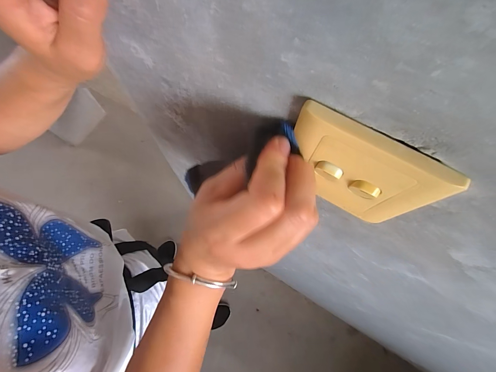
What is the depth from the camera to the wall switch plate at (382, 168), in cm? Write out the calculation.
Edge pixels: (300, 109), (465, 190)
Real size across the view ~ 11.5 cm
Size in the image = sqrt((465 - 300)**2 + (190 - 109)**2) = 184 px
Focal length ~ 260 px
Depth = focal length * real size / size in the image = 260 * 11.5 / 184 = 16.2 cm
